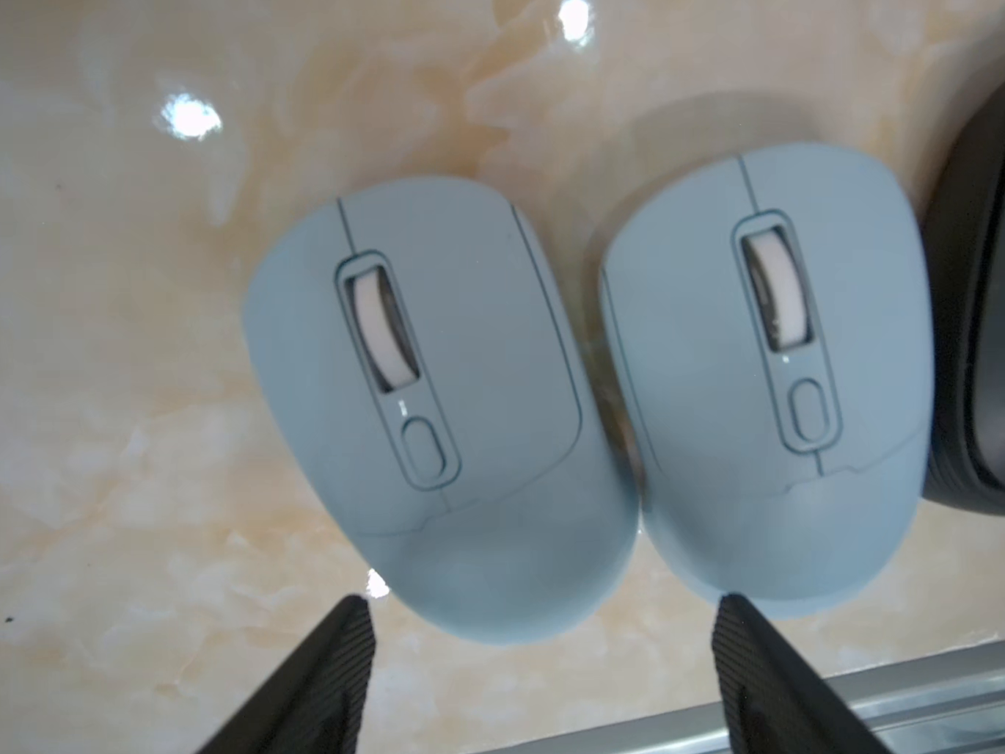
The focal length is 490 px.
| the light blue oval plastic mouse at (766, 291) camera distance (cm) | 8.3 |
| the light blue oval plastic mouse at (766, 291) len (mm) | 86 |
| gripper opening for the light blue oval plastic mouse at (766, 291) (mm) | 55 |
